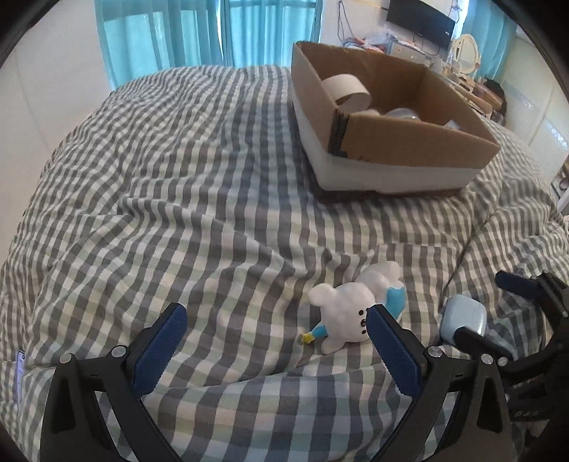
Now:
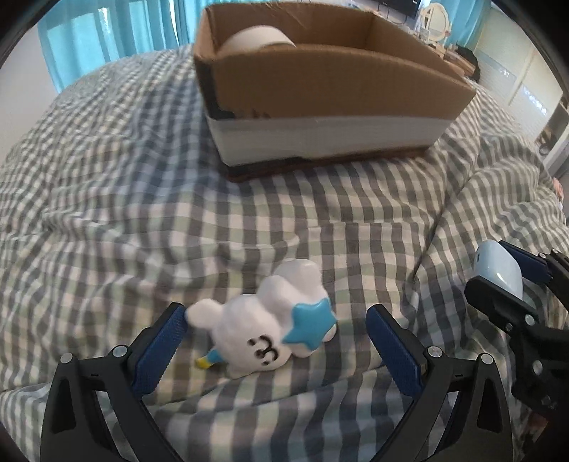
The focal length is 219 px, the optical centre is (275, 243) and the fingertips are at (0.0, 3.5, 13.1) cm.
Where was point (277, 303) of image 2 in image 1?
[378, 285]
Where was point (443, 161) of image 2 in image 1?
[471, 200]
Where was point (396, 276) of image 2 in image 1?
[436, 285]
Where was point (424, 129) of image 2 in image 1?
[460, 176]
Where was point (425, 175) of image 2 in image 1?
[457, 212]
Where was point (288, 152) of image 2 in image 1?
[369, 187]
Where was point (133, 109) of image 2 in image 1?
[217, 121]
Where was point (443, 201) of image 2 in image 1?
[470, 233]
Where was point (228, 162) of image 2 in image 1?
[325, 187]
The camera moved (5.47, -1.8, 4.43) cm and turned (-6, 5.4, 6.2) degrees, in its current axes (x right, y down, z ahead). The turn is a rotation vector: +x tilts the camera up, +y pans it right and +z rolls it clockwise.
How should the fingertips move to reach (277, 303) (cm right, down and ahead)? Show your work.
Same point in image 1: (378, 285)
Lens distortion: too large to triangulate
Depth by eye ≈ 9.4 cm
Right of the camera = (x − centre x) × depth / focal length = (277 − 275) × 9.4 / 219 = 0.1 cm
Down from the camera = (y − centre y) × depth / focal length = (303 − 243) × 9.4 / 219 = 2.6 cm
From the fingertips = (right, down, depth) − fingertips = (0.1, 2.6, 9.4) − (0.0, 3.5, 13.1) = (0.1, -0.9, -3.7) cm
Between the fingers? maybe
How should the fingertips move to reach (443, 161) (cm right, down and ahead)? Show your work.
Same point in image 1: (471, 200)
Lens distortion: too large to triangulate
Depth by eye ≈ 18.0 cm
Right of the camera ≈ 18.9 cm
Down from the camera ≈ -9.2 cm
From the fingertips = (right, down, depth) − fingertips = (18.9, -9.2, 18.0) − (0.0, 3.5, 13.1) = (18.9, -12.7, 4.9) cm
Between the fingers? no
